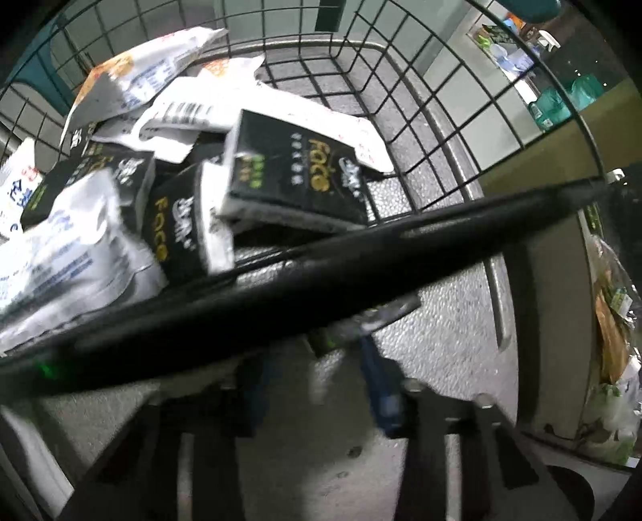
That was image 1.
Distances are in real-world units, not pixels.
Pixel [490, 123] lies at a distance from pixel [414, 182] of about 26.4 inches.
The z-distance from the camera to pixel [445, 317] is 5.6 inches.
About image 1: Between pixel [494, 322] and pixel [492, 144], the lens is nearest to pixel [494, 322].
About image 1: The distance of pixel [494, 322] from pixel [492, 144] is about 26.1 inches.
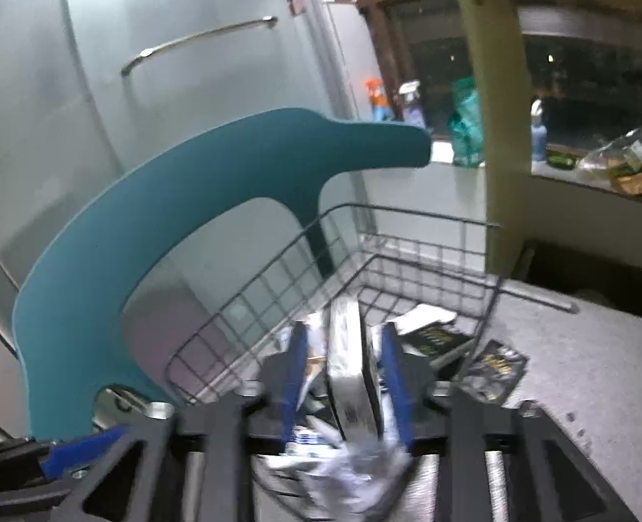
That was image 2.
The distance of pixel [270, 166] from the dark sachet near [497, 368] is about 14.3 inches.
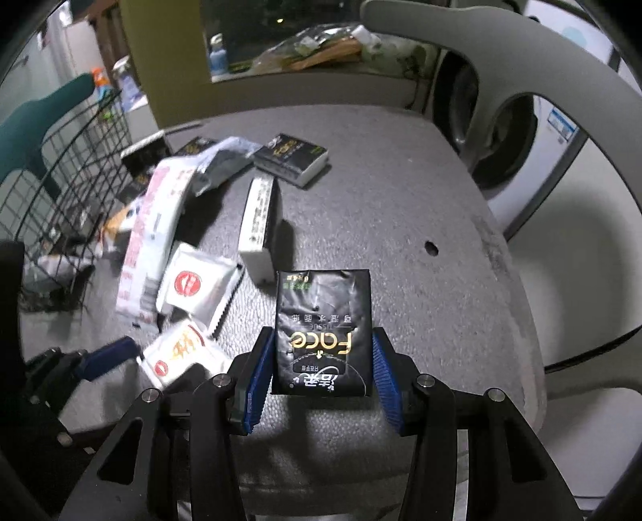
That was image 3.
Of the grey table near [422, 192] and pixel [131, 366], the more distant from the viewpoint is the grey table near [422, 192].
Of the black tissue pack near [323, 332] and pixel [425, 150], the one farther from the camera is pixel [425, 150].
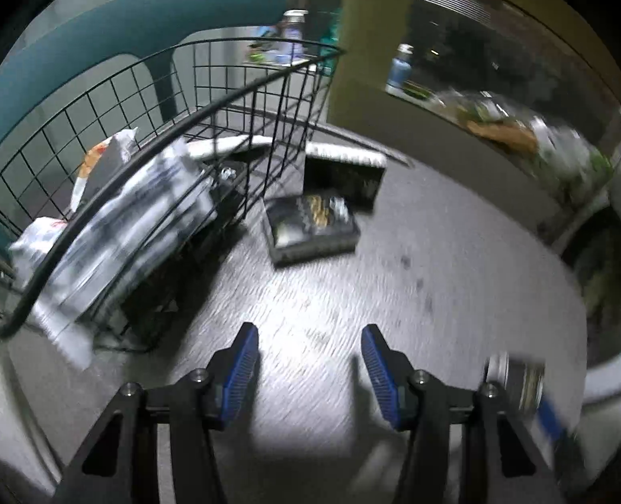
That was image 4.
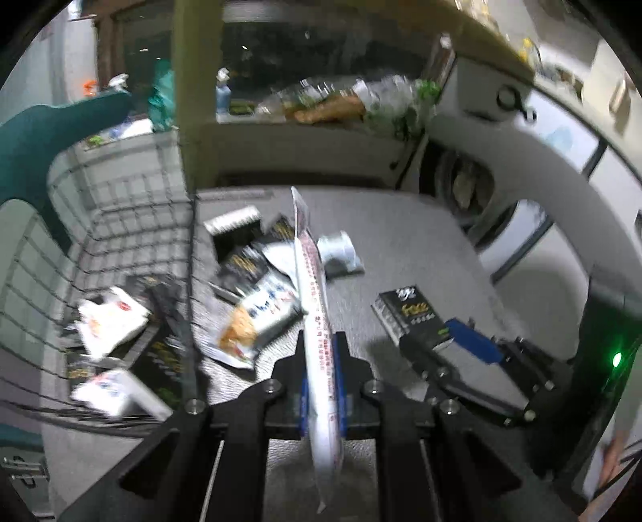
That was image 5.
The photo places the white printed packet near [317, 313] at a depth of 4.1 inches.
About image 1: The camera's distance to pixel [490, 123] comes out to 19.3 inches.
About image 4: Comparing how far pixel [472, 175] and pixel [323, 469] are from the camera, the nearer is pixel [323, 469].
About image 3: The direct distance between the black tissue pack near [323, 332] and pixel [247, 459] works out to 4.2 inches.
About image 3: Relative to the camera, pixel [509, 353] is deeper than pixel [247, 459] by 1.2 inches.
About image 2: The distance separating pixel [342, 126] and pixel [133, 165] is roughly 20.1 inches.
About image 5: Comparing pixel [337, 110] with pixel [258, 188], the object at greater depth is pixel [337, 110].
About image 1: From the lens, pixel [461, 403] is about 2.7 inches away.
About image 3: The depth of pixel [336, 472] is 4.6 inches.
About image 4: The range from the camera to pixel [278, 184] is 8.6 inches.
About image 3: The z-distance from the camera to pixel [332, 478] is 4.6 inches.
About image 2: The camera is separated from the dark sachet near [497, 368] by 9.1 inches.
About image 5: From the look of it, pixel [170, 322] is 6.9 inches from the camera.
